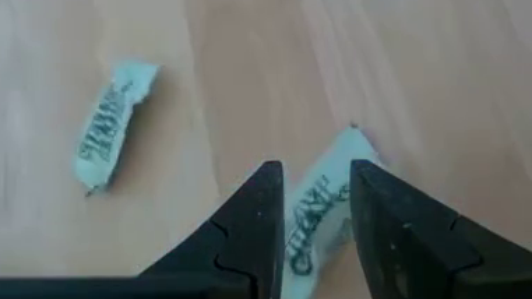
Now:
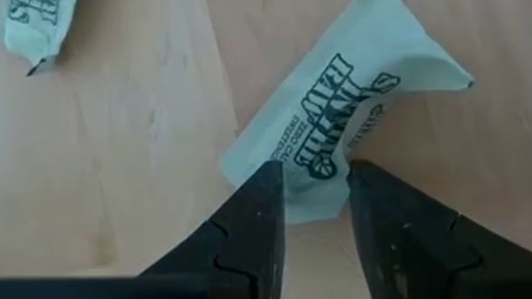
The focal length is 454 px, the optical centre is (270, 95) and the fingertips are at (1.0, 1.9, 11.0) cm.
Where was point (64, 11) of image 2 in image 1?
[114, 152]
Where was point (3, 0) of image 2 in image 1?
[77, 145]
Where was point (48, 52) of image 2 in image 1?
[101, 180]
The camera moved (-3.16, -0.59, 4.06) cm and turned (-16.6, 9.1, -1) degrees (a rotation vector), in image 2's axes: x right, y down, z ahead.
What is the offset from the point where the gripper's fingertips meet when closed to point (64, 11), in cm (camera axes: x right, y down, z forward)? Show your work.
In image 1: (114, 152)
Lens distortion: small
Corrected for the turn = (114, 152) rotated by (16.6, -9.1, 1) degrees = (26, 15)
Disparity in x = 26 - 64 = -38 px
Pixels from centre = 26 - 270 = -244 px
Depth = (focal length · move right - pixels from centre · move ahead) / disparity = (454 · (-3.16) - (-244) · 4.06) / (-38) = (-1434.64 - (-990.64)) / (-38) = -444 / (-38) = 11.7 cm
Right of the camera = (x - centre x) · depth / focal length = (64 - 270) · 11.7 / 454 = -5.3 cm
Down from the camera = (y - centre y) · depth / focal length = (11 - 95) · 11.7 / 454 = -2.2 cm
Offset = (right, down, depth) - fingertips = (-5.3, -2.2, 11.7) - (1.0, 1.9, 11.0) = (-6.3, -4.1, 0.7) cm
Between the fingers? no
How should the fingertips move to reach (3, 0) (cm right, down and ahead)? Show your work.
In image 1: (77, 145)
Lens distortion: small
Corrected for the turn = (77, 145) rotated by (16.6, -9.1, 1) degrees = (-18, 6)
Disparity in x = -18 - 3 = -21 px
Pixels from centre = -18 - 270 = -288 px
Depth = (focal length · move right - pixels from centre · move ahead) / disparity = (454 · (-3.16) - (-288) · 4.06) / (-21) = (-1434.64 - (-1169.28)) / (-21) = -265.36 / (-21) = 12.6 cm
Right of the camera = (x - centre x) · depth / focal length = (3 - 270) · 12.6 / 454 = -7.4 cm
Down from the camera = (y - centre y) · depth / focal length = (0 - 95) · 12.6 / 454 = -2.6 cm
Offset = (right, down, depth) - fingertips = (-7.4, -2.6, 12.6) - (1.0, 1.9, 11.0) = (-8.4, -4.5, 1.6) cm
Between the fingers? no
